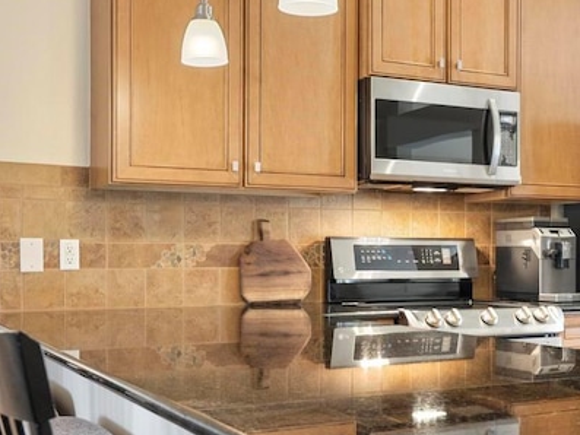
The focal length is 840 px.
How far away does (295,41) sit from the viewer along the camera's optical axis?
323cm

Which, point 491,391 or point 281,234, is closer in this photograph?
point 491,391

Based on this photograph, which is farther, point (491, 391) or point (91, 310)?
point (91, 310)

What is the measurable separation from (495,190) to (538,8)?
846 mm

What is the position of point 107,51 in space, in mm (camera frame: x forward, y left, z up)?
(3021, 639, 582)

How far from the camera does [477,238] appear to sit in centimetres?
393

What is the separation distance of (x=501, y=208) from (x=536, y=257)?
1.38 ft

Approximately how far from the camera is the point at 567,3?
3789mm

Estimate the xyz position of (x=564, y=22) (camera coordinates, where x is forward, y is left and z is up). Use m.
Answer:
(3.78, -1.25, 0.89)

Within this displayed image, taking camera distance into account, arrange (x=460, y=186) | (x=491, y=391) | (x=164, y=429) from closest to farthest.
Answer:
(x=491, y=391), (x=164, y=429), (x=460, y=186)

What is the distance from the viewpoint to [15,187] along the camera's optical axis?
3.16 meters

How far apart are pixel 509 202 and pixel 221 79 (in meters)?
1.61

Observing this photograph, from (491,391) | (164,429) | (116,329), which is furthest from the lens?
(116,329)

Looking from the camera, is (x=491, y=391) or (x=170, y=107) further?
(x=170, y=107)

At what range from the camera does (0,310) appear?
310 cm

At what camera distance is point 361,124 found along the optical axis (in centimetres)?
334

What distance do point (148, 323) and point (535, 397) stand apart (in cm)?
162

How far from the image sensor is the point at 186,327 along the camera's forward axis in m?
2.37

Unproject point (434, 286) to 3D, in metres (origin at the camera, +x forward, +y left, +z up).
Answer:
(3.73, -0.65, -0.31)

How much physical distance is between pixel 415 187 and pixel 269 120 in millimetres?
769

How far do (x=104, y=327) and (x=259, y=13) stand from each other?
4.63ft

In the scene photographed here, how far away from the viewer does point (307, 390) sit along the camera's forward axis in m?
1.17

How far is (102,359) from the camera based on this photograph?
1.54 m
